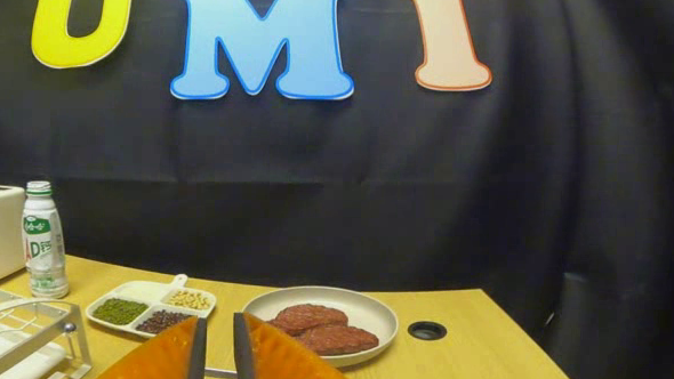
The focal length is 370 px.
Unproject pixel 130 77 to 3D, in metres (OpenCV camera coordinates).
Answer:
(-0.377, -0.246, 0.595)

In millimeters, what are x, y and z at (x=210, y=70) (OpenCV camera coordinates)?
(-218, -248, 613)

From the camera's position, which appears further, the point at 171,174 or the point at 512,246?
the point at 512,246

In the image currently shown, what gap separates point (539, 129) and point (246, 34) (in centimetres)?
61.5

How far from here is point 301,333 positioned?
1.367 feet

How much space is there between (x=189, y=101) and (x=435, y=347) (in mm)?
600

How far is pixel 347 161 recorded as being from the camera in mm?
662

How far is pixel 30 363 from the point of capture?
0.228 metres

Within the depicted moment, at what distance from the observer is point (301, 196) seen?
0.659 metres

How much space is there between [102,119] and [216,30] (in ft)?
0.975

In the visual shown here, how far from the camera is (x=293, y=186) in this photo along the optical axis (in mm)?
655

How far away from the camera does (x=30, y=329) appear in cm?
28.8

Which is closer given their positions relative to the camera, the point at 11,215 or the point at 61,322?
the point at 61,322

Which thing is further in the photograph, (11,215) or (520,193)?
(520,193)

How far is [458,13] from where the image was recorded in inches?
25.66

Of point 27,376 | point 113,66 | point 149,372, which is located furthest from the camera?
point 113,66

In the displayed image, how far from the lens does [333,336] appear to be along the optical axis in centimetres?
41.2

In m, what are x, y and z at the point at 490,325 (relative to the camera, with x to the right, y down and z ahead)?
(0.235, 0.219, 0.474)

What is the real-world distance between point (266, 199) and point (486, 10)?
629 mm

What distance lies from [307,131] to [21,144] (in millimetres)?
608

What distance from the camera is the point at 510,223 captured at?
70.8 centimetres

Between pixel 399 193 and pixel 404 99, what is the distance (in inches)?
7.55

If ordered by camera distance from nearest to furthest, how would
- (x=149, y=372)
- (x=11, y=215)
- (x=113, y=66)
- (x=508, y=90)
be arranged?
1. (x=149, y=372)
2. (x=11, y=215)
3. (x=113, y=66)
4. (x=508, y=90)
